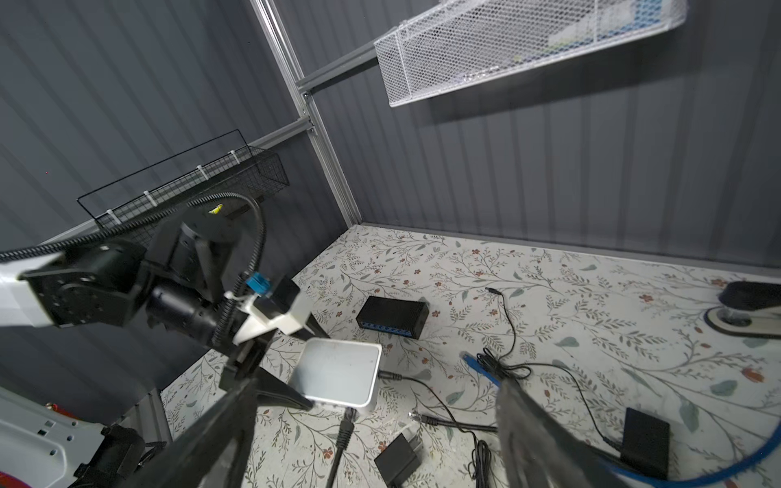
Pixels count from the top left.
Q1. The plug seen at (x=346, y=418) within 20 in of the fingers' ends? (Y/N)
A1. Y.

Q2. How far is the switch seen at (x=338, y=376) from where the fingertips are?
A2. 9.9 in.

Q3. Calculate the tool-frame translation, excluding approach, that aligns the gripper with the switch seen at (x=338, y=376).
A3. 1.7 in to the left and 7.6 in down.

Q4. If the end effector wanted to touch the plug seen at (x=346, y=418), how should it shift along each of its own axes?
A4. 1.2 in to the left, 8.1 in down and 4.7 in forward.

